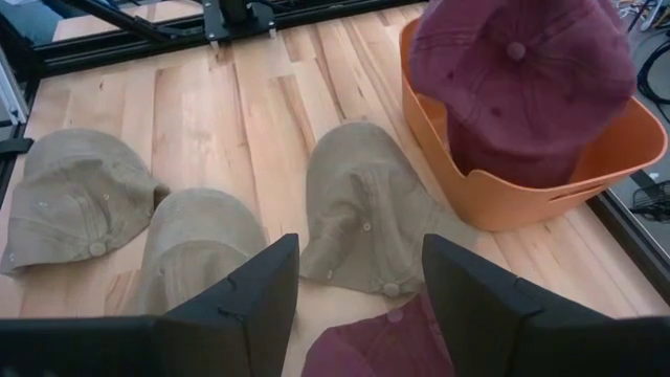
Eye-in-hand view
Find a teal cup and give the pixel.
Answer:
I can't spot any teal cup.
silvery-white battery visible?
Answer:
no
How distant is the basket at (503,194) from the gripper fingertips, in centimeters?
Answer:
The fingertips are 24.7 centimetres from the basket at (503,194).
